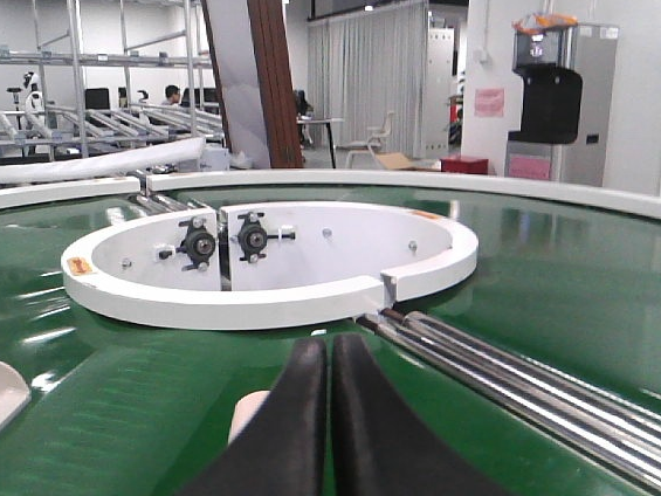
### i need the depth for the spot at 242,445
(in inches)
3.2in

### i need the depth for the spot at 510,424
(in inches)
19.0in

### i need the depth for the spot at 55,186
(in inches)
57.3in

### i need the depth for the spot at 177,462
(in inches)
17.1in

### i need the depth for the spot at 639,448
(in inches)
17.5in

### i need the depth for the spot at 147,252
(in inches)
41.0in

